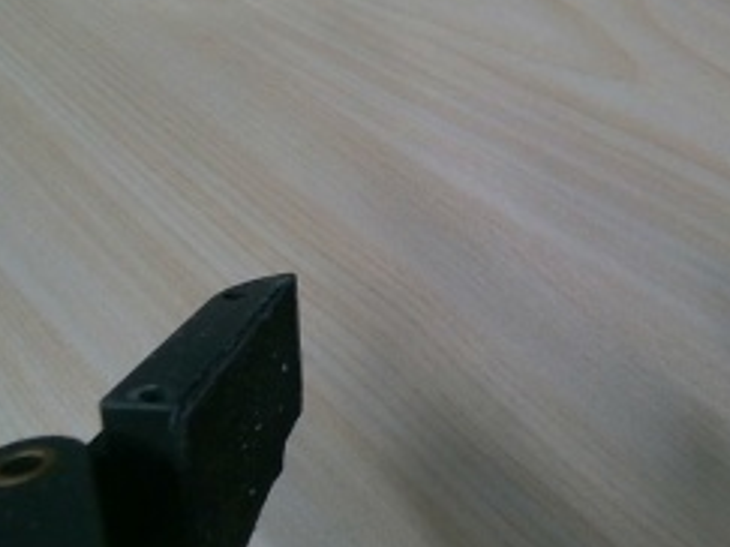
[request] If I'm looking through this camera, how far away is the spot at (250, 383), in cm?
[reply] 8.0 centimetres
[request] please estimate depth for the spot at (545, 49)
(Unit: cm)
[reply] 16.0 centimetres
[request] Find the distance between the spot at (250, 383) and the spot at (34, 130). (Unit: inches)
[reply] 5.5 inches
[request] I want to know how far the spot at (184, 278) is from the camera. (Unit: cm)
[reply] 15.5 centimetres
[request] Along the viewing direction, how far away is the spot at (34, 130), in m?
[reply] 0.188 metres
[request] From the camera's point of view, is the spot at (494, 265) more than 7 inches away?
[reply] no
